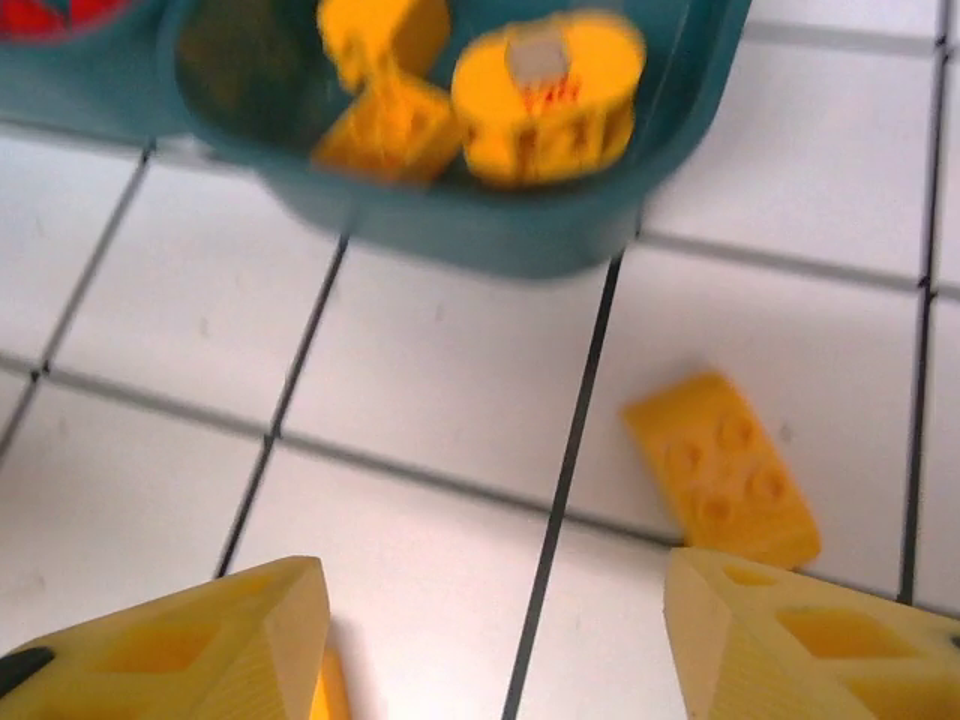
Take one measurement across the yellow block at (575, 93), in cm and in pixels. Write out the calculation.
Real size ≈ 5.8 cm
Edges: (462, 119), (637, 79)
Size in pixels = √((637 - 462)² + (119 - 79)²) = 180 px
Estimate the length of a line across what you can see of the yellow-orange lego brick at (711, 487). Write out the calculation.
Real size ≈ 3.3 cm
Edges: (671, 508), (776, 454)
Size in pixels = √((776 - 671)² + (508 - 454)²) = 118 px
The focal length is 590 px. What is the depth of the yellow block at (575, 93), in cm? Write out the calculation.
Distance = focal length · real size / size in pixels = 590 · 5.8 / 180 = 19.0 cm
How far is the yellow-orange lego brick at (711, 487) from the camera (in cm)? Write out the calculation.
Distance = focal length · real size / size in pixels = 590 · 3.3 / 118 = 16.5 cm
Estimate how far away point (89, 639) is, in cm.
6.6
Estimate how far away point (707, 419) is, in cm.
16.9
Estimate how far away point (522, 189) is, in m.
0.217
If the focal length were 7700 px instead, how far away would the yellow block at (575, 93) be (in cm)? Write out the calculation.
Distance = focal length · real size / size in pixels = 7700 · 5.8 / 180 = 248.1 cm
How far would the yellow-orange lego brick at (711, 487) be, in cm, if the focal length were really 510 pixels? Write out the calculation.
Distance = focal length · real size / size in pixels = 510 · 3.3 / 118 = 14.3 cm
